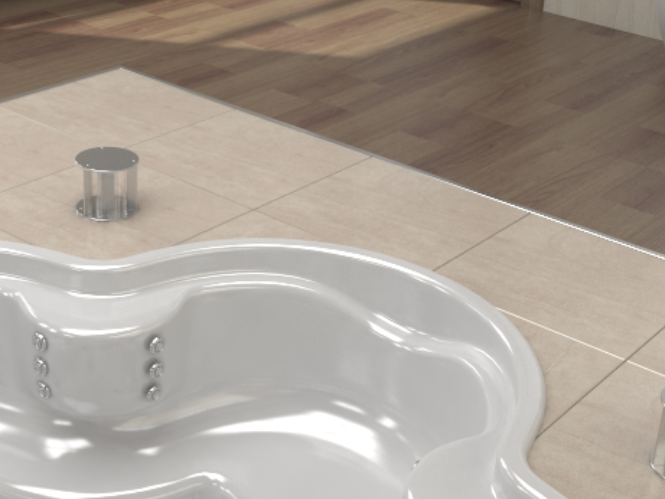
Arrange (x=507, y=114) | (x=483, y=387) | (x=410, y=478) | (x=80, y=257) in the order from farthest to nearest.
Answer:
(x=507, y=114), (x=80, y=257), (x=483, y=387), (x=410, y=478)

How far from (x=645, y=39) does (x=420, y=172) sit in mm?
1674

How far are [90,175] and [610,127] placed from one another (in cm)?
164

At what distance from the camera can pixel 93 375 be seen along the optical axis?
8.88ft

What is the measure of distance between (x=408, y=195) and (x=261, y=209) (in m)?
0.40

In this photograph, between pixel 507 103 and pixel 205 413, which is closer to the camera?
pixel 205 413

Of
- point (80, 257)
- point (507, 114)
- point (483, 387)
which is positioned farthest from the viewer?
point (507, 114)

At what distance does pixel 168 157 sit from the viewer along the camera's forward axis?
340cm

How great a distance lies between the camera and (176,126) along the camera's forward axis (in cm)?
361

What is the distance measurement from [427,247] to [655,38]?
2.09 metres

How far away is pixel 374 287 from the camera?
2925mm

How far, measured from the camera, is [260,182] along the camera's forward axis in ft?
10.8

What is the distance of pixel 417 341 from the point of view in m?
2.87

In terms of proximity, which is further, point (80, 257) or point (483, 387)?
point (80, 257)

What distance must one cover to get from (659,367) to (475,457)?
0.48 m

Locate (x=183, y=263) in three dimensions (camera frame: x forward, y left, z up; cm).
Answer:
(288, 33, -3)

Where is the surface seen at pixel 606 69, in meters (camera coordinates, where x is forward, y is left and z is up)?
(4.33, -0.93, 0.61)

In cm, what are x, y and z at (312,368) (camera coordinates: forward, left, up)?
(300, 5, -28)

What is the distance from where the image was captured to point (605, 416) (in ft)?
7.97

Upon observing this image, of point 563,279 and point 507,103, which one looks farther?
point 507,103

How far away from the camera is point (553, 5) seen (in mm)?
4915

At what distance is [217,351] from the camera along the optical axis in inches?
116

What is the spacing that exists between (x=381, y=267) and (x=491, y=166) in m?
0.73
